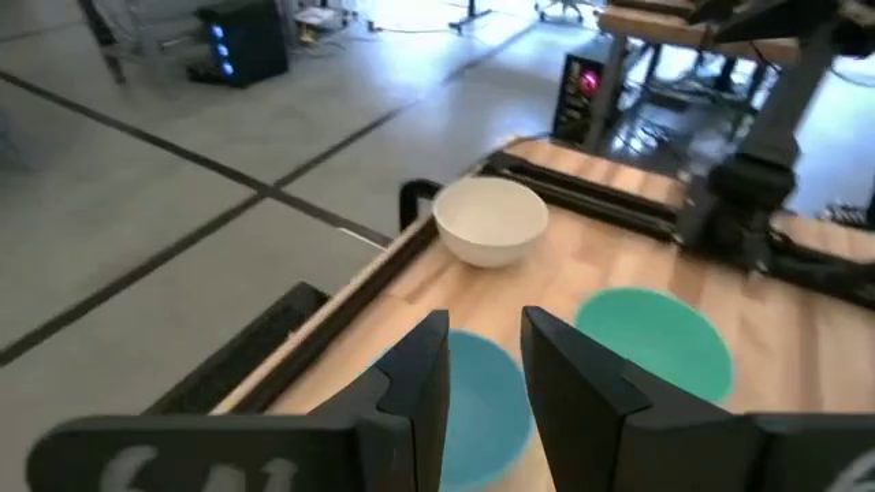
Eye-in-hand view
Measured at the fingertips, my distance to the blue bowl near (465, 402) is 34.0 cm.
